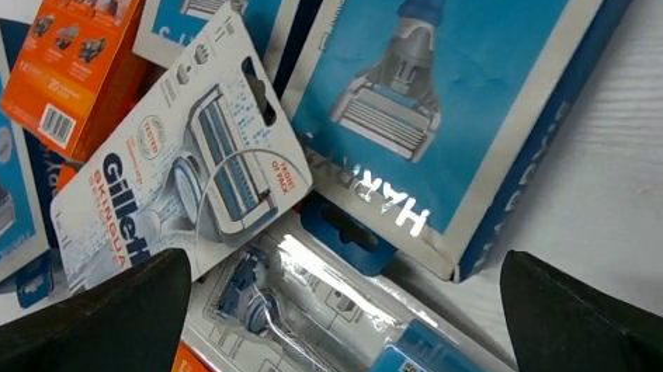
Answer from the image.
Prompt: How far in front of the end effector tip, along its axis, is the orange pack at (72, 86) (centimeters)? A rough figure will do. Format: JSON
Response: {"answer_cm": 18}

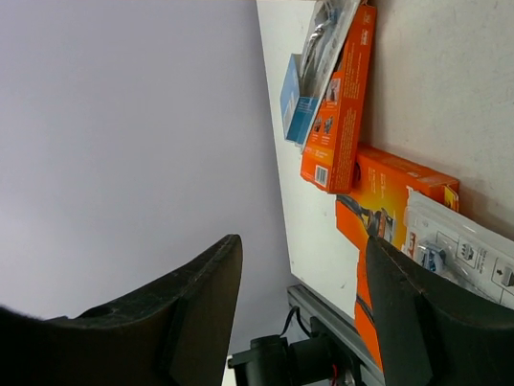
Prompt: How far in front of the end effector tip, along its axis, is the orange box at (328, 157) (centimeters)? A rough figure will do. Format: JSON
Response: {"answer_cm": 18}

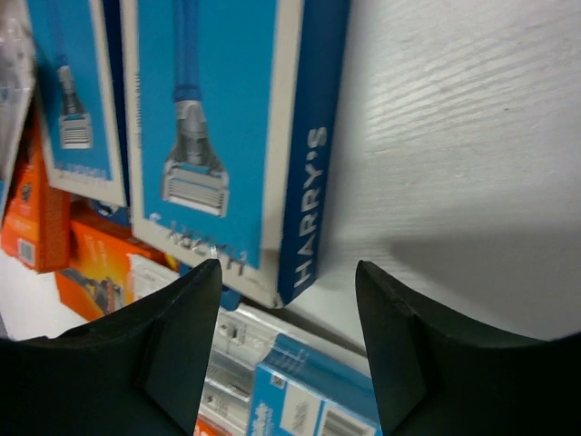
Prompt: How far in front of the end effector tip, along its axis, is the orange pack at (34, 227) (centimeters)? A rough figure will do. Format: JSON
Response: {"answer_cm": 9}

